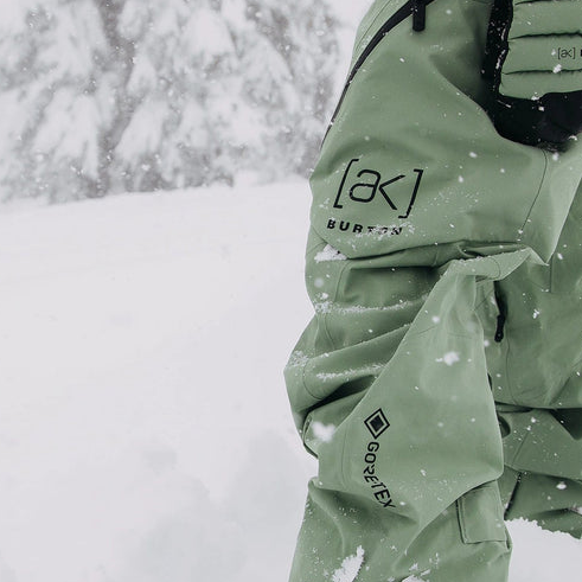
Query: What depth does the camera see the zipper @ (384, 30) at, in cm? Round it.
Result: approx. 123 centimetres
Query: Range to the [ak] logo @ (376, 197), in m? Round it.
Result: approx. 1.22 metres
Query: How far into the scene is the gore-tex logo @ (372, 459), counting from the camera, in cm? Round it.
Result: approx. 120 centimetres
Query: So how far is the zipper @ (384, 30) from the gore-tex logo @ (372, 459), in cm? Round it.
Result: approx. 43 centimetres
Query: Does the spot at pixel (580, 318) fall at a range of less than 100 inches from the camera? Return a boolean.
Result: true
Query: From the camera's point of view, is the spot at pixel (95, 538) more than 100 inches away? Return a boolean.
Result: false
